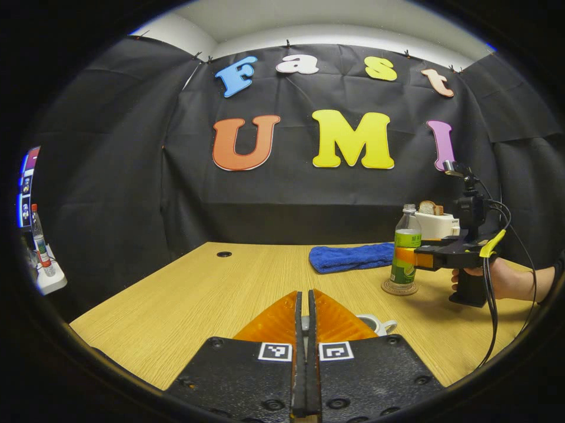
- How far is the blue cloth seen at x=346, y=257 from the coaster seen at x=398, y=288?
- 17.0 centimeters
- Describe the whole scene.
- A light wooden table stands in front of black curtains decorated with colourful letters that spell "Fast UMI". On the table are a folded cloth, a bottle and a white item partly hidden behind the gripper's jaws. On the right, a person's hand holds a black device with cables attached.
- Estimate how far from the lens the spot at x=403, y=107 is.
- 58.3 centimeters
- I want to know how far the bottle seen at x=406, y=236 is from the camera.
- 29.5 centimeters
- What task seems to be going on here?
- Someone seems to be using a hand-held gripper to grasp or place a bottle on a coaster.
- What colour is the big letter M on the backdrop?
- The letter M is yellow.
